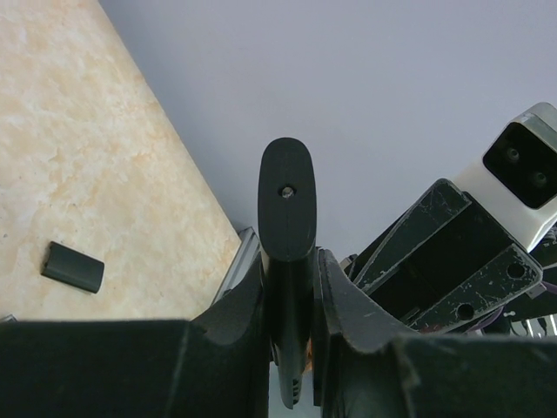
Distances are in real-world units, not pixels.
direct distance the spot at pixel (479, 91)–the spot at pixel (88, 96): 64.3 cm
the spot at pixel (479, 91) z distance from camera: 65.7 cm
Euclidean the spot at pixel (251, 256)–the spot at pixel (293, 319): 70.7 cm
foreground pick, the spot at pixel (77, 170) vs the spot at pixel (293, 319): the spot at pixel (293, 319)
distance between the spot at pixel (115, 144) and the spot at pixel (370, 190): 48.2 cm
